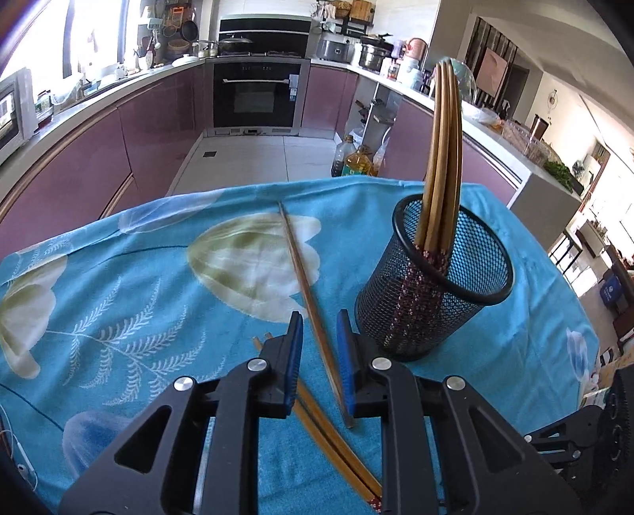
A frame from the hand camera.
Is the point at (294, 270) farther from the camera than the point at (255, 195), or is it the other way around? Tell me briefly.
The point at (255, 195) is farther.
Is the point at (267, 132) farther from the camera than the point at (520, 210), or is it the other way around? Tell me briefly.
The point at (267, 132) is farther.
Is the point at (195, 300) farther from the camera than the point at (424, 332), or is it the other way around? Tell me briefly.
The point at (195, 300) is farther.
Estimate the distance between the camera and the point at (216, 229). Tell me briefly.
0.225 meters.
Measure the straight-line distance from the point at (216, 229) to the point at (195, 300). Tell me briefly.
Straight line: 0.079 meters.
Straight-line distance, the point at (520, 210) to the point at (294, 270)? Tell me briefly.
It's about 0.709 meters.
